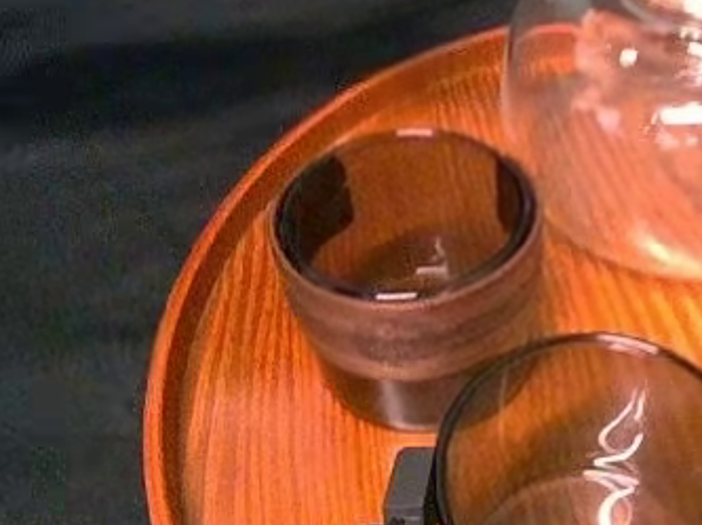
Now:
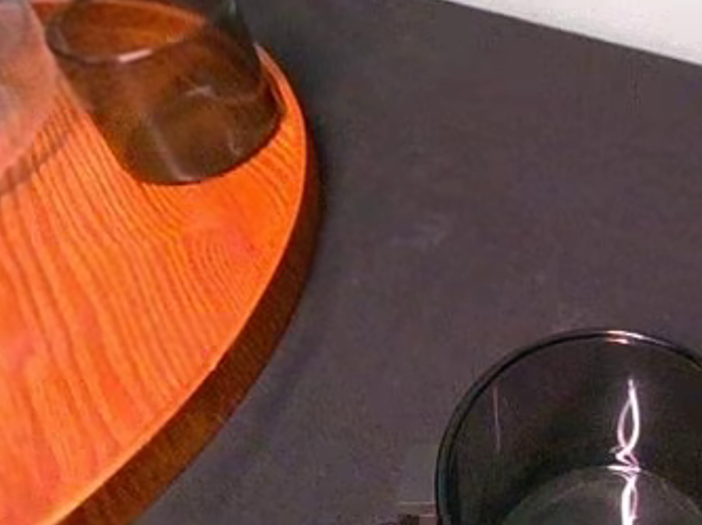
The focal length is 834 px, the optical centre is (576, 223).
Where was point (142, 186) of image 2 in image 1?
out of view
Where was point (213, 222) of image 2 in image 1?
out of view
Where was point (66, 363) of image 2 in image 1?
out of view
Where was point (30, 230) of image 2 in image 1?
out of view
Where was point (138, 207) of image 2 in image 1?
out of view
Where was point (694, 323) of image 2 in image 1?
out of view
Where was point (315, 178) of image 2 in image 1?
out of view
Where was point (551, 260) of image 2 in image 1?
out of view
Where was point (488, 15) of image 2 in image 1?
out of view
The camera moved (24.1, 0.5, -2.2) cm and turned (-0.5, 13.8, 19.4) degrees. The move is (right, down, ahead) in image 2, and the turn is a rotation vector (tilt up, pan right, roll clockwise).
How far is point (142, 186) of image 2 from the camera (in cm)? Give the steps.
Match in image 1: out of view, so can't triangulate
Estimated depth ≈ 31.9 cm
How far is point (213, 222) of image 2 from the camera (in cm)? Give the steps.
Match in image 1: out of view, so can't triangulate
Estimated depth ≈ 30.1 cm
